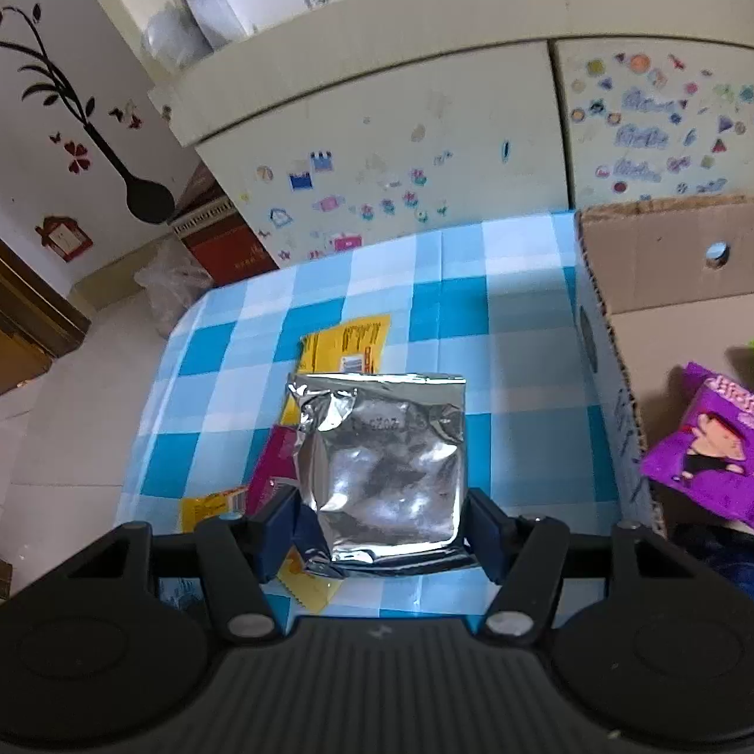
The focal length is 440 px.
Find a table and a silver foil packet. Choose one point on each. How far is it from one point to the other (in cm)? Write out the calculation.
Table: at (445, 274), depth ≈ 31.2 cm
Silver foil packet: at (386, 462), depth ≈ 13.1 cm
Difference in the image plane ≈ 11.7 cm
Depth difference = 31.2 − 13.1 = 18.1 cm
Straight-line distance = √(difference in the image plane² + depth difference²) = √(11.7² + 18.1²) = 21.6 cm
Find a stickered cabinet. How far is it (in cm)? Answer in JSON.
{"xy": [415, 144], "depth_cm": 27.4}
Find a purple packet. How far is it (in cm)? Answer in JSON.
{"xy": [740, 462], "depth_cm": 12.2}
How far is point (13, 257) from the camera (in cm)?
83.9
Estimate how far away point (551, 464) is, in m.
0.218
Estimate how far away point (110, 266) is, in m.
1.003
